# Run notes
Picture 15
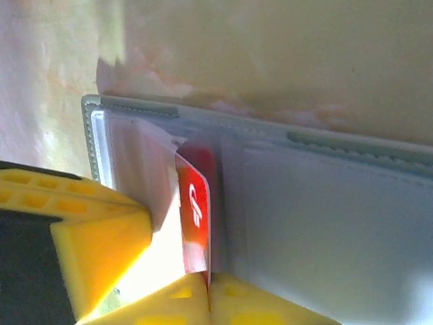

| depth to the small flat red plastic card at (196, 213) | 96 millimetres |
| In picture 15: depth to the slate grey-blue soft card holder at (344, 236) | 89 millimetres |
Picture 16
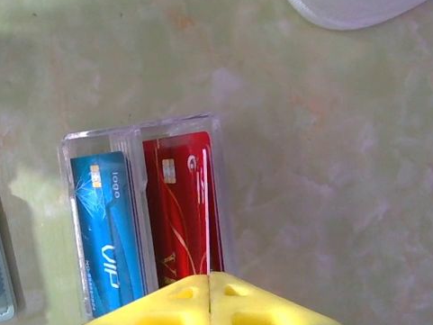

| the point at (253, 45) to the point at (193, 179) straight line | 97 millimetres |
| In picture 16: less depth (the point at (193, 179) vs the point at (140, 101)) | The point at (193, 179) |
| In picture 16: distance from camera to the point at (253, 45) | 200 millimetres |
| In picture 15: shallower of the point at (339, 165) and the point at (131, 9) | The point at (339, 165) |
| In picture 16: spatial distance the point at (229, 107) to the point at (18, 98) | 119 millimetres |
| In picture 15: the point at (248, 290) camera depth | 81 millimetres |
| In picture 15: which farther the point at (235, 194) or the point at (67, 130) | The point at (67, 130) |
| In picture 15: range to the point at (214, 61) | 99 millimetres |
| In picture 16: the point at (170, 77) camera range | 197 millimetres |
